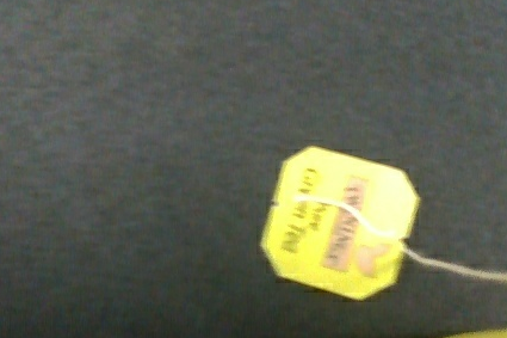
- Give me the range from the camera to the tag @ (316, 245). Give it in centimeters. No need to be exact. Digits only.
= 15
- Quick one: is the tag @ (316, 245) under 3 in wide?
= yes
